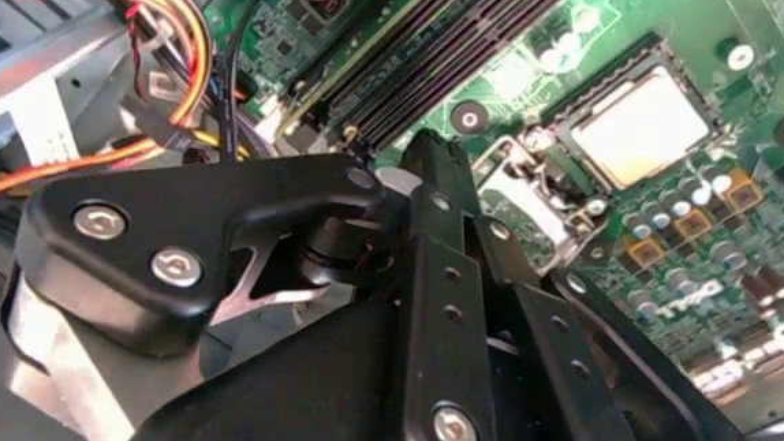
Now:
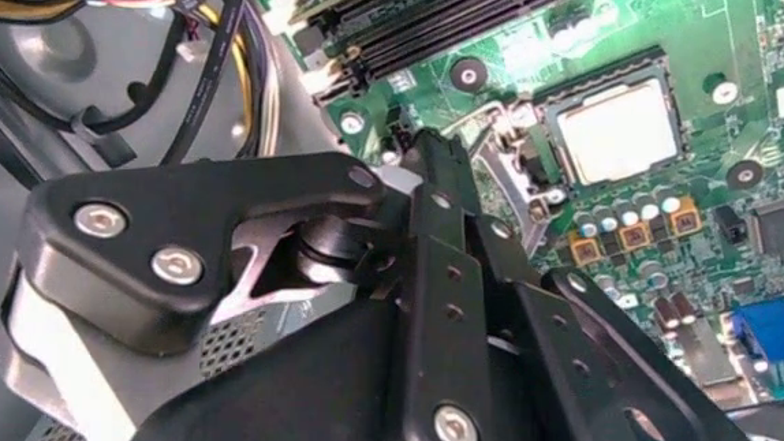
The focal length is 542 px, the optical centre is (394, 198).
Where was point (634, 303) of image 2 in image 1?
[718, 289]
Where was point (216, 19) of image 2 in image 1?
[216, 143]
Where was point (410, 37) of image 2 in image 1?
[400, 102]
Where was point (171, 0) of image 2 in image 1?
[161, 151]
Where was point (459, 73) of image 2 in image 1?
[459, 119]
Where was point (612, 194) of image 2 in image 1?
[656, 188]
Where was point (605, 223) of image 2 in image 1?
[657, 220]
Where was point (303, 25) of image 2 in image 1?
[295, 125]
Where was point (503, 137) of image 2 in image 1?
[523, 166]
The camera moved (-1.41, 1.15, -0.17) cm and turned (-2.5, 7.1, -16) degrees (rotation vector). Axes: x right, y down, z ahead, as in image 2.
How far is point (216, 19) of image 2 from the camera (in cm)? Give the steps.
In image 1: (216, 143)
Lens distortion: small
Corrected for the turn = (216, 143) rotated by (2.5, -7.1, 16) degrees = (164, 57)
Shift in x = 164 - 216 = -52 px
Pixels from centre = 164 - 394 = -230 px
Depth = (focal length * move right - pixels from centre * move ahead) / shift = (542 * (-1.41) - (-230) * (-0.17)) / (-52) = (-764.22 - 39.1) / (-52) = -803.32 / (-52) = 15.4 cm
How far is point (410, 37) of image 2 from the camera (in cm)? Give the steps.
In image 1: (400, 102)
Lens distortion: small
Corrected for the turn = (400, 102) rotated by (2.5, -7.1, 16) degrees = (363, 73)
Shift in x = 363 - 410 = -47 px
Pixels from centre = 363 - 394 = -31 px
Depth = (focal length * move right - pixels from centre * move ahead) / shift = (542 * (-1.41) - (-31) * (-0.17)) / (-47) = (-764.22 - 5.27) / (-47) = -769.49 / (-47) = 16.4 cm
